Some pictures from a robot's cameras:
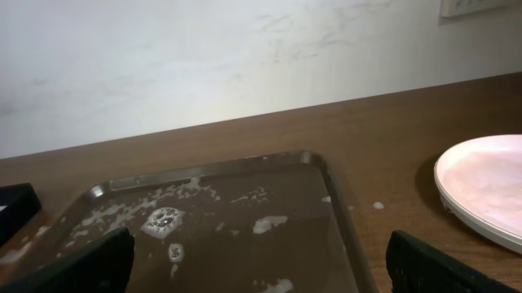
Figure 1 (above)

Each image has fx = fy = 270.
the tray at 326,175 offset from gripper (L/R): Right by 9.5 cm
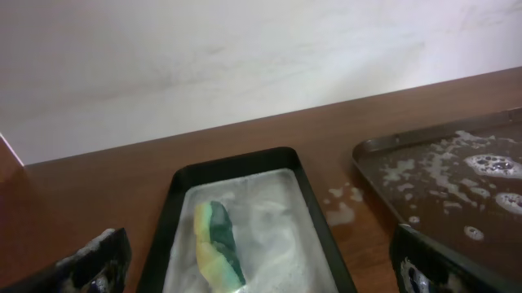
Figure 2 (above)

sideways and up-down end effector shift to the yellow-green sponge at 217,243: Left by 4.3 cm, then down by 12.9 cm
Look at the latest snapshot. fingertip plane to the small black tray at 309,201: 20.0 cm
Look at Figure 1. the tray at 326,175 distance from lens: 37.6 cm
